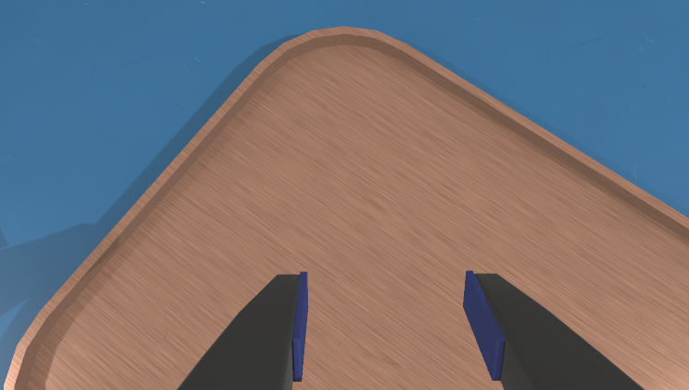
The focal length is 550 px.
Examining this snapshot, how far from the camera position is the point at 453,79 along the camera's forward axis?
0.251 meters

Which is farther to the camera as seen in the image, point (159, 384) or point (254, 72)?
point (254, 72)

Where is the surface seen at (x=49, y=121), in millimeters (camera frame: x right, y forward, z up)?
(-139, 259, 35)

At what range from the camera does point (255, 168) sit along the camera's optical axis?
248 millimetres

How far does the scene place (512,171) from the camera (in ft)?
0.811

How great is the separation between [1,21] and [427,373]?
0.266 m

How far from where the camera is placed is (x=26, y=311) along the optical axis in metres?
0.232

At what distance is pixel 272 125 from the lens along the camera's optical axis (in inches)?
10.02

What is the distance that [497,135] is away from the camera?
253mm

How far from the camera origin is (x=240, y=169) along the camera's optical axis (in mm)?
248

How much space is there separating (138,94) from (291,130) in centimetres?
7.7

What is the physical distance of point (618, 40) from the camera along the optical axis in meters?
0.272

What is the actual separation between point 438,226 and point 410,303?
36 millimetres

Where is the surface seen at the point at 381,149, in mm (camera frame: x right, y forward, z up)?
(17, 251, 21)

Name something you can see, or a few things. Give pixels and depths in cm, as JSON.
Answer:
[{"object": "tray", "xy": [378, 253], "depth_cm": 23.6}]

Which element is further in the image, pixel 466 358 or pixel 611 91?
pixel 611 91

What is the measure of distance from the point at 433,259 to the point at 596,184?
0.080 metres
